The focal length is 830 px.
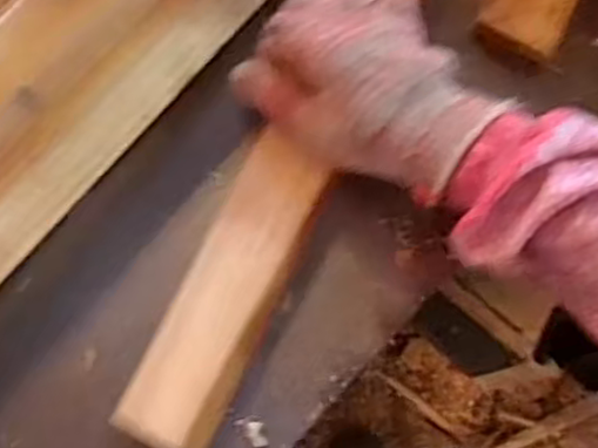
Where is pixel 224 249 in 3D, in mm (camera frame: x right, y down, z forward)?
(-42, 13, 458)

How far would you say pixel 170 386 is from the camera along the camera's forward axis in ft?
1.43

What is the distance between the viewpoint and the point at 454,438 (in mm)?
1325

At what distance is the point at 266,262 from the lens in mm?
456

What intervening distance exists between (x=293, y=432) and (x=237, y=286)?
0.270ft

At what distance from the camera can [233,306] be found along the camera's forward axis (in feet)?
1.47

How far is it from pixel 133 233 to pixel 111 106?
4.52 inches

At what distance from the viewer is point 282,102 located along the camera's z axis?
0.46 metres

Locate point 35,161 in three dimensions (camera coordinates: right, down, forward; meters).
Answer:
(-0.138, -0.033, 0.422)

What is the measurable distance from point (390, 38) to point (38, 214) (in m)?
0.21

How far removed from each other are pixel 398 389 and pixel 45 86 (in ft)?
3.21

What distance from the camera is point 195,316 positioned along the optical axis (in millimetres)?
448

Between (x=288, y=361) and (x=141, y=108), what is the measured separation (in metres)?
0.16

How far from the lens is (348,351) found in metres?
0.46

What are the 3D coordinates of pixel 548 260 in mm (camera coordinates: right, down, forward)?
(115, 16, 407)

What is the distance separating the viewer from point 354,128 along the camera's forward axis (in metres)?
0.44

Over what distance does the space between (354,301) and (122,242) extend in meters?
0.16

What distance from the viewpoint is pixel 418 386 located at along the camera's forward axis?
1.31m
